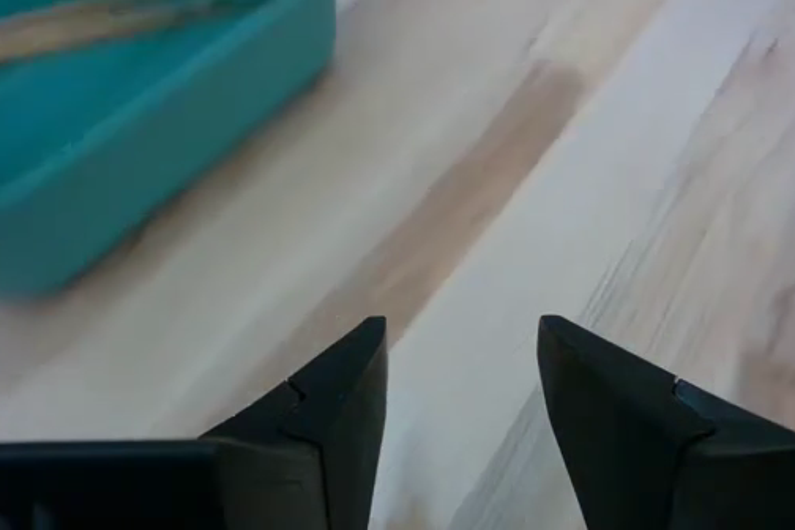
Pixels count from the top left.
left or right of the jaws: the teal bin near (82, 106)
left

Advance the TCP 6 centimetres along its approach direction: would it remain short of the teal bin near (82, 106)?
yes

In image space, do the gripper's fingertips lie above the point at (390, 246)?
no

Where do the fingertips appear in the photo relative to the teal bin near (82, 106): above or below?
below

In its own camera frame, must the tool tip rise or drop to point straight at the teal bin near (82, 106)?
up

